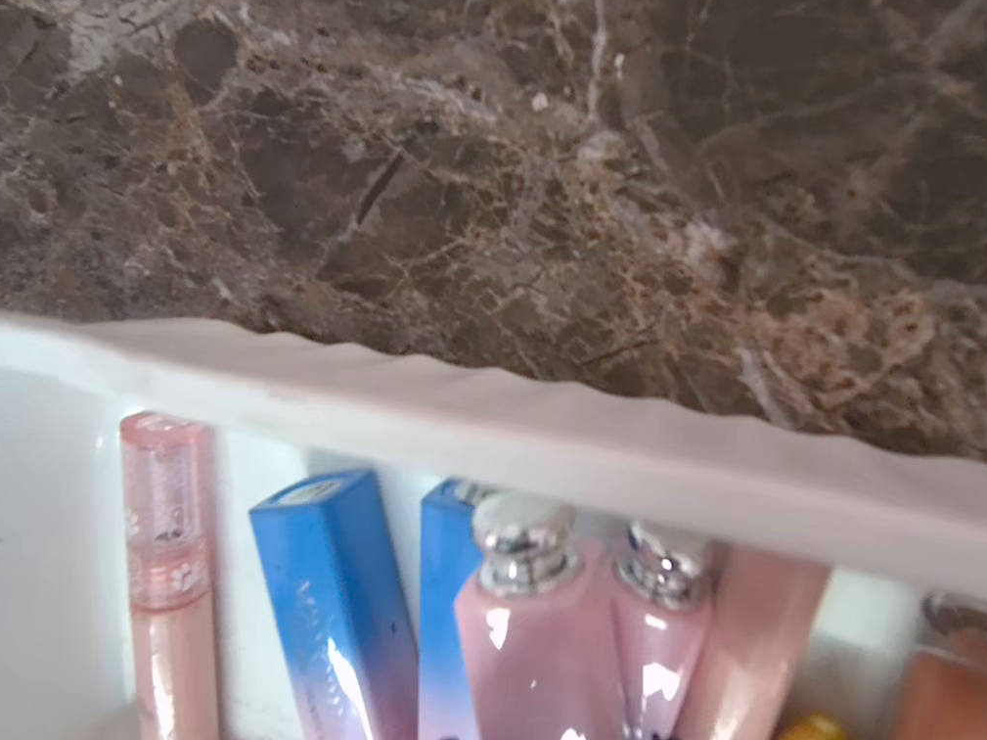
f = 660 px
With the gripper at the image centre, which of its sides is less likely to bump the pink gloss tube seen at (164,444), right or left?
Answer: right
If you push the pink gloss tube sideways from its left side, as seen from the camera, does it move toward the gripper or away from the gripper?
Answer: toward the gripper
